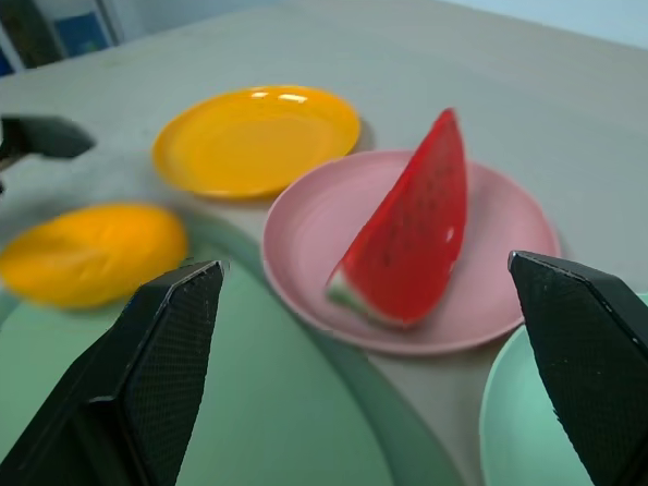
| the surface at (199, 216) camera range (inches) | 14 |
| the surface at (295, 142) camera range (inches) | 16 |
| the surface at (359, 352) camera range (inches) | 10 |
